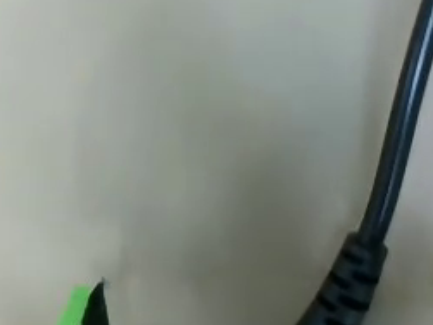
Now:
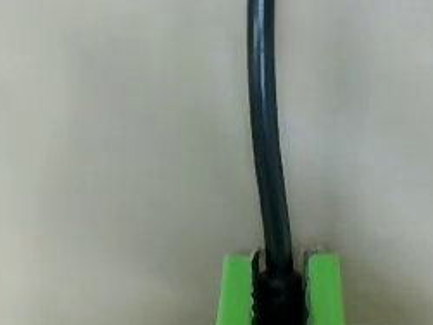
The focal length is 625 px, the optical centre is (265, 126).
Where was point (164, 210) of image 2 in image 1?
out of view
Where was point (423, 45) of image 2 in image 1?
out of view
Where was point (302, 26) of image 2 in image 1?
out of view
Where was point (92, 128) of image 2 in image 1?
out of view
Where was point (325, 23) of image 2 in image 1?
out of view
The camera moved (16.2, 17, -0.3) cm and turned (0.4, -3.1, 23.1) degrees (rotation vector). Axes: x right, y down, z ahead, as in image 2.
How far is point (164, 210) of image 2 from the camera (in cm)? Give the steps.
In image 1: out of view, so can't triangulate
Depth by eye ≈ 16.9 cm
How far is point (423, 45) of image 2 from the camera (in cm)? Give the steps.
In image 1: out of view, so can't triangulate
Depth by eye ≈ 16.4 cm
